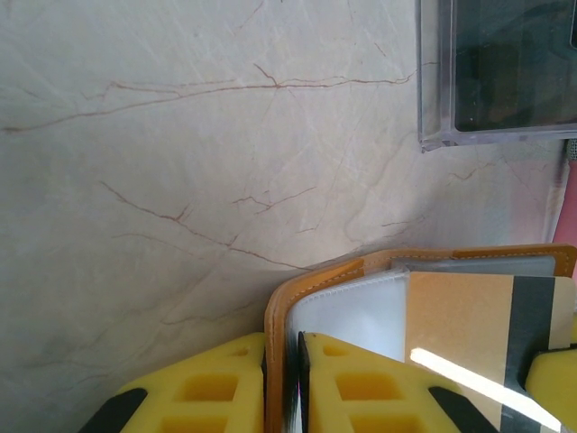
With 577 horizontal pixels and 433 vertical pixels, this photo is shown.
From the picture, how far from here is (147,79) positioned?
6.5 cm

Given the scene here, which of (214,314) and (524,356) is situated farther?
(524,356)

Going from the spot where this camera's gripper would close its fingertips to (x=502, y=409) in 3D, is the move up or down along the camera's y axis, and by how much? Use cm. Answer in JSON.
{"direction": "down", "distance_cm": 3.2}

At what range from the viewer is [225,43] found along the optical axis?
0.243 ft

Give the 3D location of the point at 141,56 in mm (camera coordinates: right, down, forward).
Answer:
(-26, -29, 63)

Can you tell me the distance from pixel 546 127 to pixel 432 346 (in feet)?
0.272

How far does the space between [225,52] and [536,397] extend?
13.9cm

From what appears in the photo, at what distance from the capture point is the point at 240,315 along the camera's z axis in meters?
0.088

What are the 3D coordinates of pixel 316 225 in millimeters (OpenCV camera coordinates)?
(10, 2, 102)

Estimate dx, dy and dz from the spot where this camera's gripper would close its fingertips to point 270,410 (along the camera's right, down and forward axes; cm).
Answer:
(-0.4, 0.8, -1.4)

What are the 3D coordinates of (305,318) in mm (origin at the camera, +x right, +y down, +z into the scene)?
(6, 27, 96)

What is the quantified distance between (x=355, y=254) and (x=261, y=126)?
2.19 inches

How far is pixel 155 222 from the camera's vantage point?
0.229 feet

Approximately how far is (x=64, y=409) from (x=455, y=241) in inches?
6.49

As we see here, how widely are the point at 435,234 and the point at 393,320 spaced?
5.3 centimetres

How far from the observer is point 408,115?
126mm

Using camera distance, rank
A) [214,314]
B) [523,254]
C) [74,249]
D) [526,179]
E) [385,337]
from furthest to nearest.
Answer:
[526,179], [523,254], [385,337], [214,314], [74,249]

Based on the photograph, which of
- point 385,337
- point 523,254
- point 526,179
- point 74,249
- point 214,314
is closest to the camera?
point 74,249

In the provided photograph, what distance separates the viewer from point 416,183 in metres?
0.136

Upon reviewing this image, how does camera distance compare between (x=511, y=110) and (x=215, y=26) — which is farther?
(x=511, y=110)

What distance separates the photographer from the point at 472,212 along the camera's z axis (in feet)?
0.592

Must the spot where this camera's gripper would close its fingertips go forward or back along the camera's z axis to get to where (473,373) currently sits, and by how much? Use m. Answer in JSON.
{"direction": "forward", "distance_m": 0.029}

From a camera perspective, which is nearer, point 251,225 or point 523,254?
point 251,225

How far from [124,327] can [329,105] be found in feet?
0.243

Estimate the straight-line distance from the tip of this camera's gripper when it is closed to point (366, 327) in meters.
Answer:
0.032

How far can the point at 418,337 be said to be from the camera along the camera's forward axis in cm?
12.1

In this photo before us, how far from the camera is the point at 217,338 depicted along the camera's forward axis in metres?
0.084
